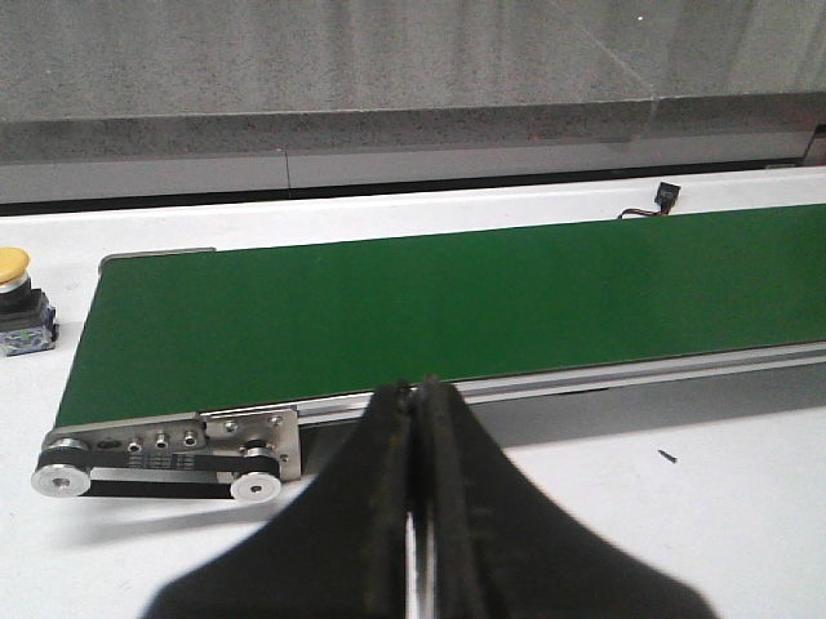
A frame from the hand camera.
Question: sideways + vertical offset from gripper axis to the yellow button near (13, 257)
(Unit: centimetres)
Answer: 27.3cm to the left, then 6.7cm down

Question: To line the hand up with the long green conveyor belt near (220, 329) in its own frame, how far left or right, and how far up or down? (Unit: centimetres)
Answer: 11.9cm to the left, then 9.8cm down

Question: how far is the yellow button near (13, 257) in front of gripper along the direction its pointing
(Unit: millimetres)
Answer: 330mm

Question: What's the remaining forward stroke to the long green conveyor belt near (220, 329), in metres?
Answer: 0.274m

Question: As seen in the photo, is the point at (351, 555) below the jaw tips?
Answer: yes

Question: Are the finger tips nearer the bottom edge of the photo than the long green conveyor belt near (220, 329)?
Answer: yes

